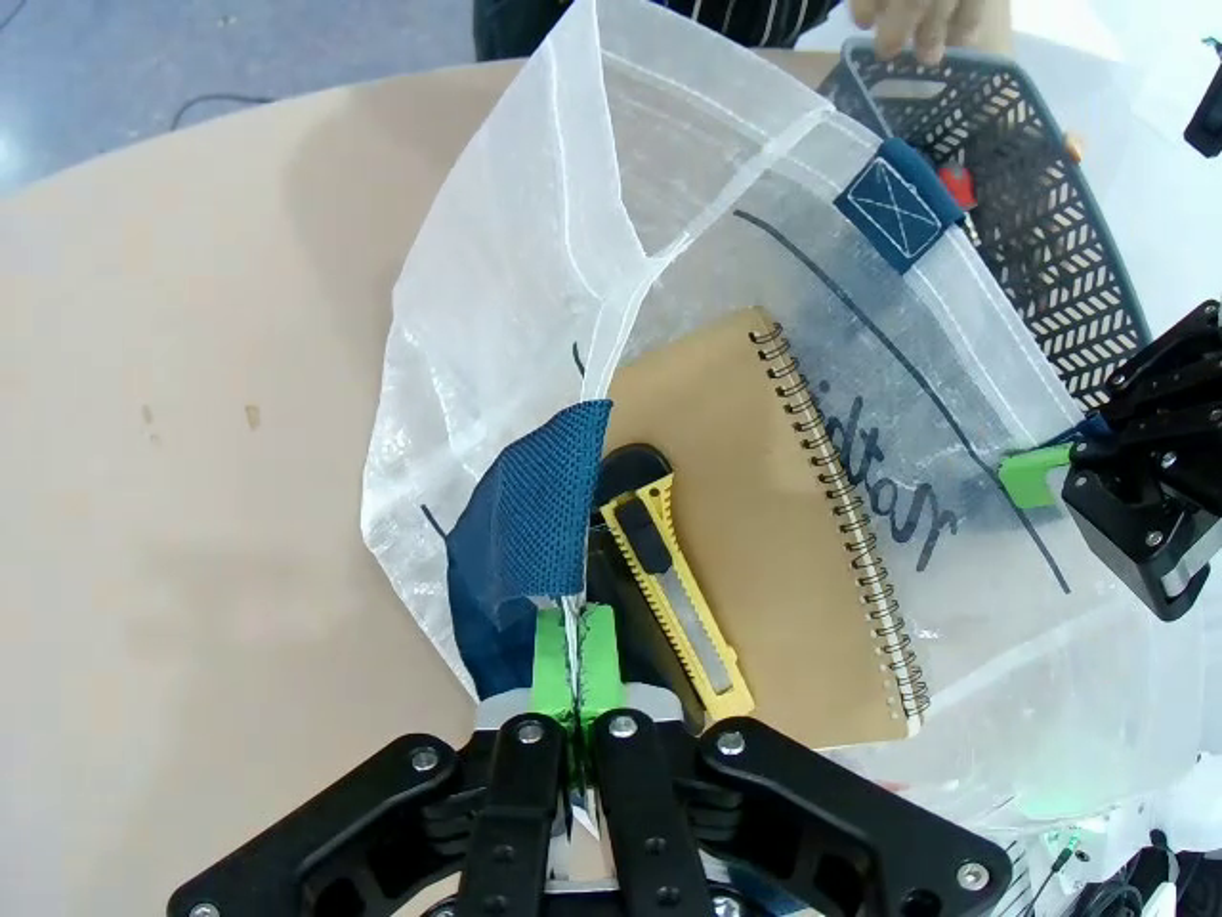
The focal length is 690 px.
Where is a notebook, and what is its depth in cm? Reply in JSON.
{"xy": [774, 533], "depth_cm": 22.5}
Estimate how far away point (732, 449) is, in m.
0.22
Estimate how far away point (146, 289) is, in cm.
30.2
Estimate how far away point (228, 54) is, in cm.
120.8
